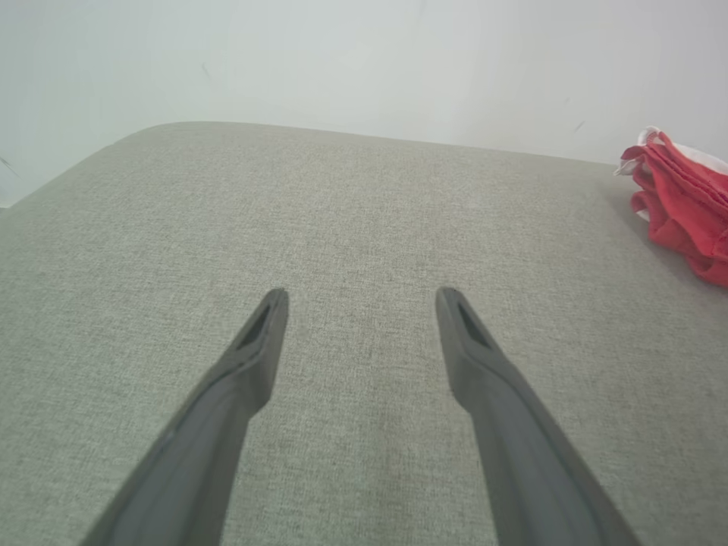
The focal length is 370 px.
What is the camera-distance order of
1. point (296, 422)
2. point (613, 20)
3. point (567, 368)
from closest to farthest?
point (296, 422)
point (567, 368)
point (613, 20)

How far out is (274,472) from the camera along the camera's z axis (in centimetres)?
14.7

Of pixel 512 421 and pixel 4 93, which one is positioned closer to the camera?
pixel 512 421

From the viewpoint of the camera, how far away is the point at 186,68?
0.575 m

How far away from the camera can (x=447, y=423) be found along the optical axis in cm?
16.3

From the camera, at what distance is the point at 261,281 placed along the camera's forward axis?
0.713ft

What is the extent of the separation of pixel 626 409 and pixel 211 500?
19.2 cm

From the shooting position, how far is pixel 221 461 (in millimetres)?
66

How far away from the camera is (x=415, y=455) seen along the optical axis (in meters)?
0.154

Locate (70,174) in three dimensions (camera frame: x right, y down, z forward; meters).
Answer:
(-0.282, -0.096, 0.341)

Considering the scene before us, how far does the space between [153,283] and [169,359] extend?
0.059 m

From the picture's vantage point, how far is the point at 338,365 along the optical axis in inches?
7.10

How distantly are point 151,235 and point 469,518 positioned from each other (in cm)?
25.0

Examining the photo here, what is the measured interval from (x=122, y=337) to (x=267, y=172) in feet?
0.619

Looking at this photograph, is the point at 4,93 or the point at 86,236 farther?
the point at 4,93

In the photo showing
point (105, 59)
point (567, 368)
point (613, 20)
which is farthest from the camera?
point (105, 59)

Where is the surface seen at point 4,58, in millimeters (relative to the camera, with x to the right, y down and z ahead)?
(-608, -364, 583)

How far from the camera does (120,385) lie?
0.167 meters

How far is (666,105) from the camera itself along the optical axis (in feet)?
1.776

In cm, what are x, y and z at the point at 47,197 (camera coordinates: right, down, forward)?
(-27.1, -6.5, 30.2)

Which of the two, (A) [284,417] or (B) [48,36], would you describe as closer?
(A) [284,417]

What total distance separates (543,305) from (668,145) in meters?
0.184

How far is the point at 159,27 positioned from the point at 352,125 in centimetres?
32.3
